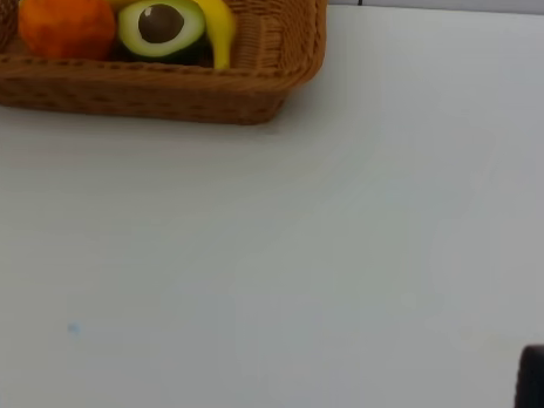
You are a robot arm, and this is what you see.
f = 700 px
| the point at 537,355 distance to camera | 115mm |
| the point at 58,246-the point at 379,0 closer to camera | the point at 58,246 |
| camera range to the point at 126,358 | 416mm |
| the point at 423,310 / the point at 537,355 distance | 341mm |
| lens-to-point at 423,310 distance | 449mm |
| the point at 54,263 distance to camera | 462mm |
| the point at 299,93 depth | 595mm |
